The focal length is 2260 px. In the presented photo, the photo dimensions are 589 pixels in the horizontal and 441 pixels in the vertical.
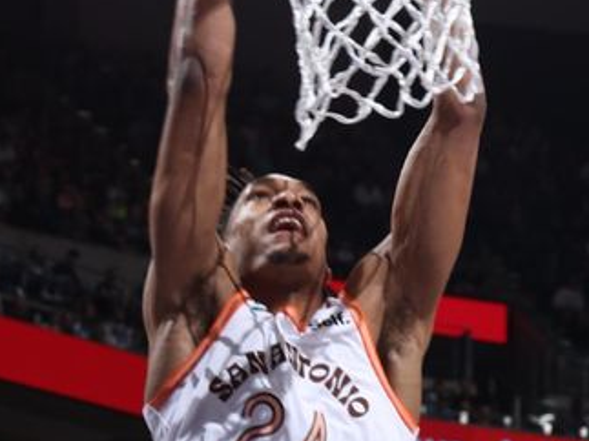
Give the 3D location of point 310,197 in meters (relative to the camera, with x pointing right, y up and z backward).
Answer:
(0.03, 0.05, -4.77)

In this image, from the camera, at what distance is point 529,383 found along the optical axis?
26.0m

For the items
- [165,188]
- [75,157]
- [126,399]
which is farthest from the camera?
[75,157]

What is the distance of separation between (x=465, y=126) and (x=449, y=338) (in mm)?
20934

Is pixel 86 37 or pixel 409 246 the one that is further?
pixel 86 37

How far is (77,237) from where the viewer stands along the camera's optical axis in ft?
81.2

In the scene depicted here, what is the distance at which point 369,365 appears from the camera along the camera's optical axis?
4.70 m

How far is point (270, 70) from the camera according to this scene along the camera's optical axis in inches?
1158

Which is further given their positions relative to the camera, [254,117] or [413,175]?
[254,117]

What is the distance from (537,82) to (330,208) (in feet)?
15.8

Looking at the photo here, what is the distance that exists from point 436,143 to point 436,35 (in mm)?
472

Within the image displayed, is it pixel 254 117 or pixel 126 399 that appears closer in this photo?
pixel 126 399

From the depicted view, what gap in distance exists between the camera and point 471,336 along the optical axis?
83.5 ft

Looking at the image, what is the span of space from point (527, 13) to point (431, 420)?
29.5 ft

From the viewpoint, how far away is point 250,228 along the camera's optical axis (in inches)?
188

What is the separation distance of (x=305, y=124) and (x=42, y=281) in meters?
18.0

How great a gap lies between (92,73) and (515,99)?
623cm

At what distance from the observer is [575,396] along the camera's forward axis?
25.8 metres

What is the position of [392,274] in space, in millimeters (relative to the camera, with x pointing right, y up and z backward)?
(213, -117, -4888)

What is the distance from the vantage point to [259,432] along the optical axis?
4.54m

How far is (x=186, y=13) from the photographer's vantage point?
4764 mm

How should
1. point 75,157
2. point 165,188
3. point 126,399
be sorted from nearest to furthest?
point 165,188, point 126,399, point 75,157

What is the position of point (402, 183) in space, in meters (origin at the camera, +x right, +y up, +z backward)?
(0.24, 0.08, -4.96)
